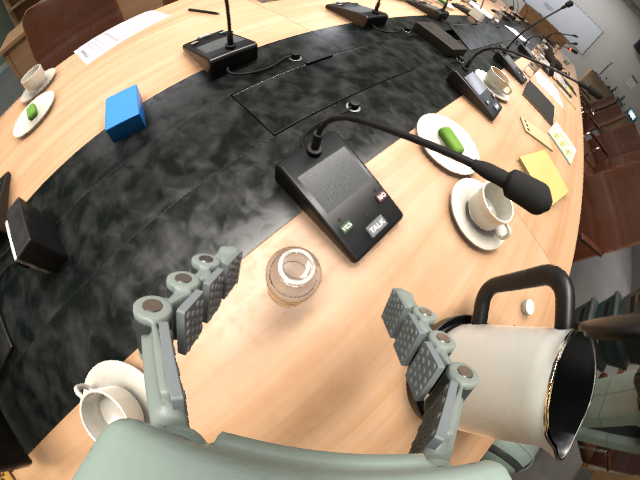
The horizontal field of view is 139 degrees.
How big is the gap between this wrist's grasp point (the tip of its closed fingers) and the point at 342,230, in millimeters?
197

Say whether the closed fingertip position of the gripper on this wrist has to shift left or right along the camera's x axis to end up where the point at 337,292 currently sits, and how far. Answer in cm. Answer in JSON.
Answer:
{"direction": "right", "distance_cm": 2.6}

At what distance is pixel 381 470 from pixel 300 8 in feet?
3.095

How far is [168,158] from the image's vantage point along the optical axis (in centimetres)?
36.2

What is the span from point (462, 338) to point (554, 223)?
19.93 inches

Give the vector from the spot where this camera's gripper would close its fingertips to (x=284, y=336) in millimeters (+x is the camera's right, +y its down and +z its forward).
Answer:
(-42, 91, 168)

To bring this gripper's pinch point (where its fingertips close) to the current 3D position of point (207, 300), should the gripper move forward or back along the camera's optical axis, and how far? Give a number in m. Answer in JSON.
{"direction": "back", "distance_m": 0.040}

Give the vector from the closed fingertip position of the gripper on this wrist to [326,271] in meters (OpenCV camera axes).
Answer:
(0.012, 0.012, 0.204)

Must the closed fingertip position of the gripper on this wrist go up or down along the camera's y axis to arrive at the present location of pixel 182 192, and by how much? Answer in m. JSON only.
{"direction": "up", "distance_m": 0.101}

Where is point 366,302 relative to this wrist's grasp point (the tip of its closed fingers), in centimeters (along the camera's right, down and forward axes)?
(6.6, 5.4, 20.0)

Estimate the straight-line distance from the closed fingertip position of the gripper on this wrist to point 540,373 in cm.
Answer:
20.8

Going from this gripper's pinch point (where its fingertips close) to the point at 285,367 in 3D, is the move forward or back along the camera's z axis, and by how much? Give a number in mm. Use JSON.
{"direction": "forward", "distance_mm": 155}

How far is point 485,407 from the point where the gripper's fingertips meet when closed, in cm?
21.9

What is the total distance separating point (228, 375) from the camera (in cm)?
28.6

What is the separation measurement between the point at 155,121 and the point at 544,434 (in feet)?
2.204

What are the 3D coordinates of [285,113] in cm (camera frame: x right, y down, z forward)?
(-6.1, -22.4, 42.7)

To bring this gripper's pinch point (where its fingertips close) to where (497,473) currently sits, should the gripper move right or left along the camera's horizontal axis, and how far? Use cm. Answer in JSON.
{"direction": "right", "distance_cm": 3.9}

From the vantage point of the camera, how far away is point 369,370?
318mm

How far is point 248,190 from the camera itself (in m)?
0.368

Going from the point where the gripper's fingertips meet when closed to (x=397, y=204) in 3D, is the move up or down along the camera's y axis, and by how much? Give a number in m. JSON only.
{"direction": "up", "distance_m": 0.087}
